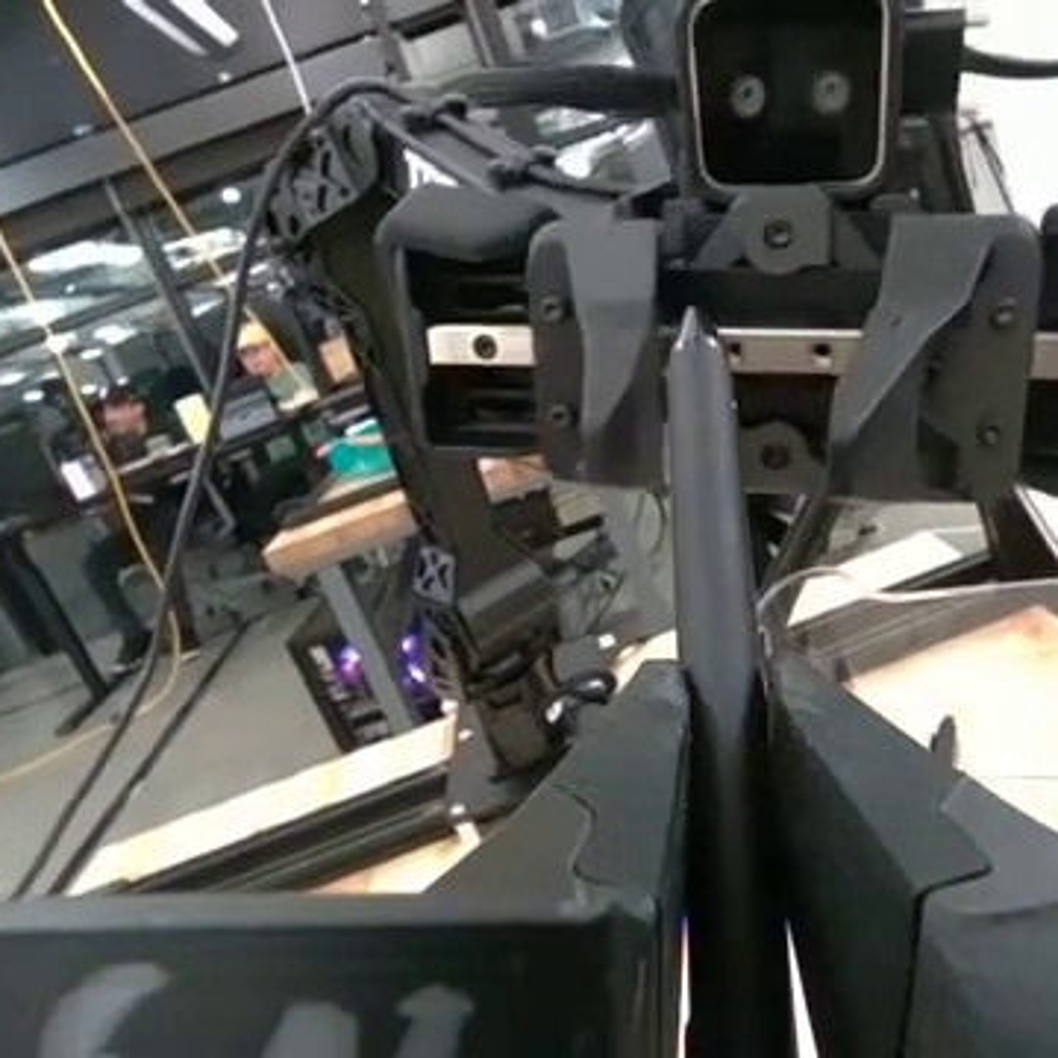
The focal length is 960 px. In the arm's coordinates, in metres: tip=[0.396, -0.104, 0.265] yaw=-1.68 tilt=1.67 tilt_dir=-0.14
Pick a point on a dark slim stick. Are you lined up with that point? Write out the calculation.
Dark slim stick: at (695, 559)
Going straight down, the gripper lands at: (720, 704)
Error right in the image ≈ 0.003 m
Error up in the image ≈ 0.004 m
Image right, in the arm's axes = (cos(yaw), sin(yaw)) = (cos(-1.68), sin(-1.68)) = (-0.109, -0.994)
Image up, in the arm's axes = (-sin(yaw), cos(yaw)) = (0.994, -0.109)
Move = error right × image right + error up × image up = 0.003 × (-0.109, -0.994) + 0.004 × (0.994, -0.109) = (0.004, -0.003) m
New position = tip + move = (0.396, -0.104) + (0.004, -0.003) = (0.400, -0.107) m
Length of the move = √(0.004² + (-0.003)²) = 0.005 m
Lined up (within 0.02 m)? 0.005 < 0.02, so yes
